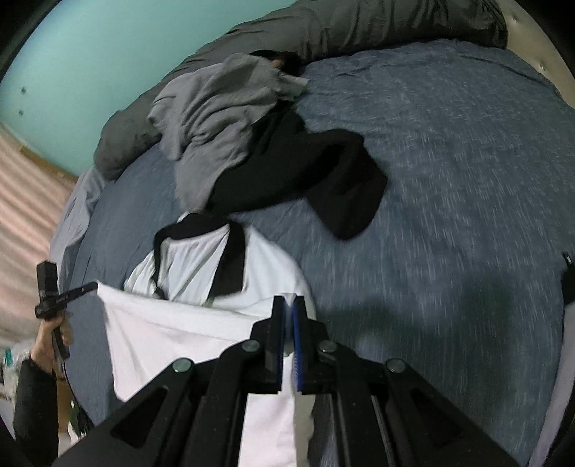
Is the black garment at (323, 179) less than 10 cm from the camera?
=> Nope.
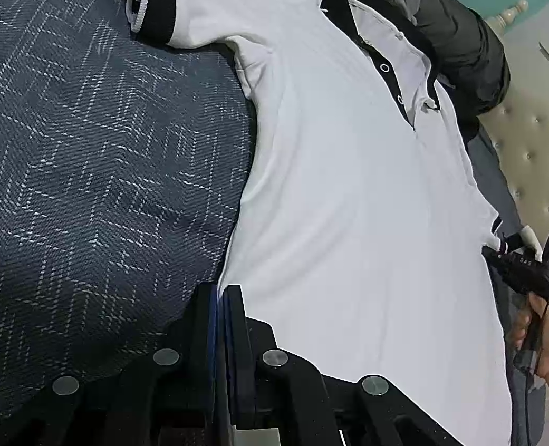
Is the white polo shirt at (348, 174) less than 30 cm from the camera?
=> Yep.
